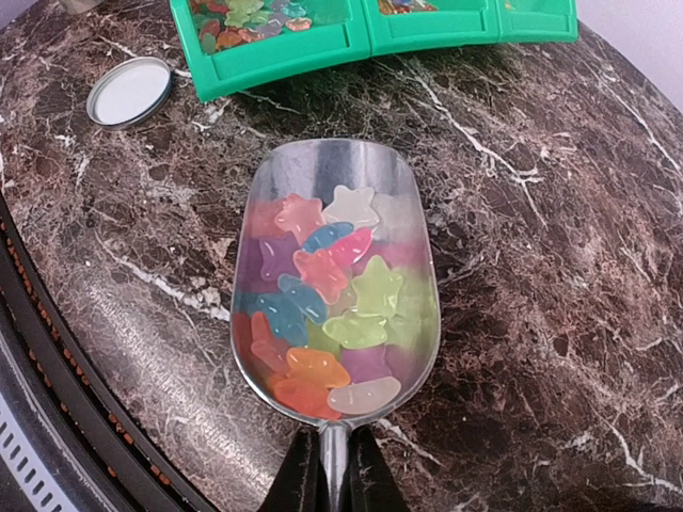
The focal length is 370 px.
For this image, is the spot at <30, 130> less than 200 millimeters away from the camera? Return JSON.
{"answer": false}
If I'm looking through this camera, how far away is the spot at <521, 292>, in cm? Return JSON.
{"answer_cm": 24.1}
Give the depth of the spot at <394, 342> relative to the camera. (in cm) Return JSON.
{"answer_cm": 9.8}
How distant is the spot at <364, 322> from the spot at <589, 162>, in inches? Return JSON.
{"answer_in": 12.7}
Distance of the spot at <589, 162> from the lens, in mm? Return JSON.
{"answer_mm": 286}
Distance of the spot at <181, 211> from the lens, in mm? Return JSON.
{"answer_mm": 247}
